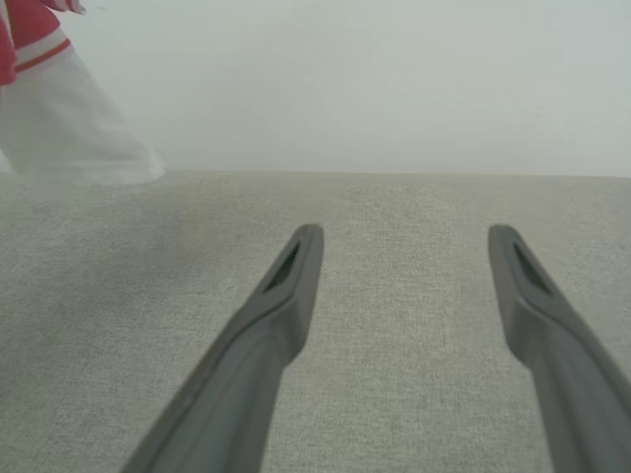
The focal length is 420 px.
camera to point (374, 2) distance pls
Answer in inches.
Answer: 19.3
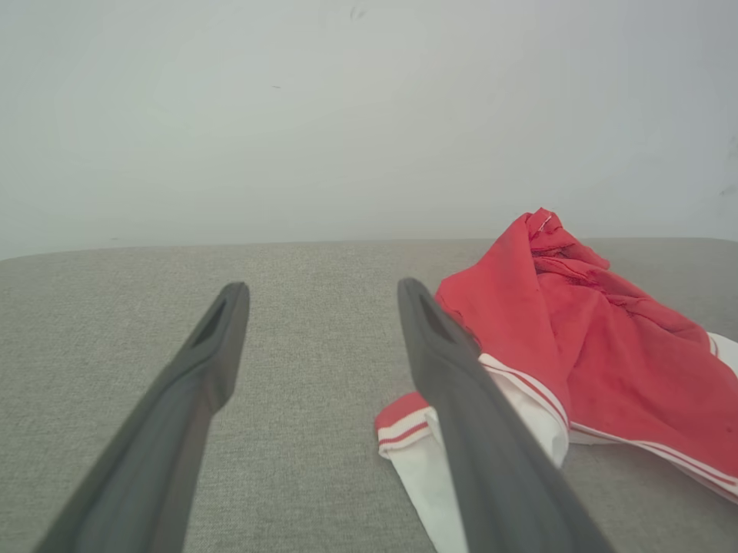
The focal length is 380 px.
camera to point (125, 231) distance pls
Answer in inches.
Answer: 22.2
